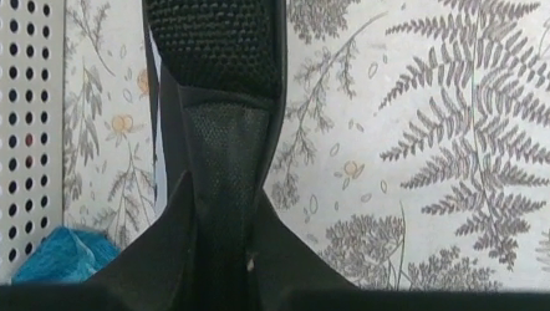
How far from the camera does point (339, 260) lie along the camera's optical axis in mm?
330

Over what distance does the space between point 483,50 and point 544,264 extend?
0.117 metres

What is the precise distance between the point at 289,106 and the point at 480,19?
117 mm

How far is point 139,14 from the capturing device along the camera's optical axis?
14.05 inches

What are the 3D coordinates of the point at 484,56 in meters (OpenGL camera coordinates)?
(0.112, 0.054, -0.294)

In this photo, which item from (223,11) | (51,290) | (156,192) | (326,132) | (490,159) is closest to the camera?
(51,290)

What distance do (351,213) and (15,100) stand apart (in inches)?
8.76

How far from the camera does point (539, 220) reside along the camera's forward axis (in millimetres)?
294

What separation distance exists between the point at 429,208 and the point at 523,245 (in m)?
0.050

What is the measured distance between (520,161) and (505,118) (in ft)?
0.077

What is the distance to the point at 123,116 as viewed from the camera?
0.367 m

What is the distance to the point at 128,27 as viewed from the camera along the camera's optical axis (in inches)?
14.20

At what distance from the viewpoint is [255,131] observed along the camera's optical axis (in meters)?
0.105

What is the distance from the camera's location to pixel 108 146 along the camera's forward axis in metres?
0.373

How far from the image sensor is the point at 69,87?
14.94 inches

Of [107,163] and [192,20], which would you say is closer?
[192,20]

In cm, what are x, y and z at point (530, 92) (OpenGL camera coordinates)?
(13.4, 3.4, -28.9)

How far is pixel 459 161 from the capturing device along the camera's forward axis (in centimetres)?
30.3

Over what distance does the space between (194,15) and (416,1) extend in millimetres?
232

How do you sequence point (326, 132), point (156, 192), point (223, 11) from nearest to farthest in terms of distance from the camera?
point (223, 11), point (326, 132), point (156, 192)

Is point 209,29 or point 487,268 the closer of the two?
point 209,29

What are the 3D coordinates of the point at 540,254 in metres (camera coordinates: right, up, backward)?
(0.139, -0.051, -0.296)

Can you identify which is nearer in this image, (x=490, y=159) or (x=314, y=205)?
(x=490, y=159)
